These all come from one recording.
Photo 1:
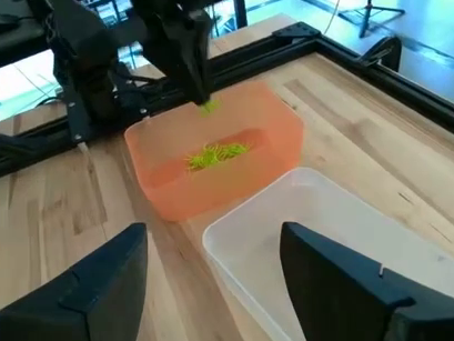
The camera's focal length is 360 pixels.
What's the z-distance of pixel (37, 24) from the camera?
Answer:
81.3 cm
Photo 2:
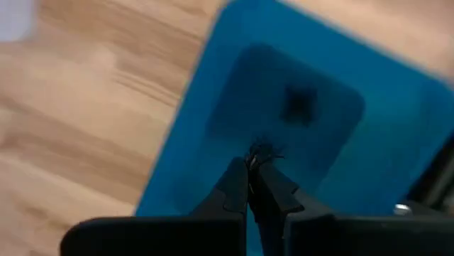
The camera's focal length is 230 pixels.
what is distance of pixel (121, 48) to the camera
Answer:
18.5 cm
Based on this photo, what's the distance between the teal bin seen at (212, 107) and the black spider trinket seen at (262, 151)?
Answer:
5.3 cm
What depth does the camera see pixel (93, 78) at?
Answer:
19.3 cm
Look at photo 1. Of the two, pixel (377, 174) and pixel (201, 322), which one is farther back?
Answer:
Pixel (377, 174)
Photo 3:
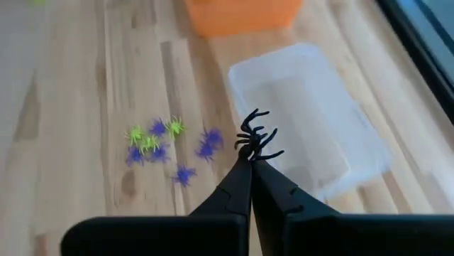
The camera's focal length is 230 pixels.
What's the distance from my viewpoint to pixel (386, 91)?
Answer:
35.8 cm
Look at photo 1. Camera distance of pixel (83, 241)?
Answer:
40.3 cm
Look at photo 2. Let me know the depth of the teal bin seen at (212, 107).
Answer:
18.4 cm
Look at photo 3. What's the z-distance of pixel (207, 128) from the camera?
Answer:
32.6 cm
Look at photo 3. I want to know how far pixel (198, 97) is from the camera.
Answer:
34.4 cm
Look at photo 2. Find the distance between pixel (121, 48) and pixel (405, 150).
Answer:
23.6 cm
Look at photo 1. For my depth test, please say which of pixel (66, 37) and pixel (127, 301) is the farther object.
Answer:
Pixel (66, 37)
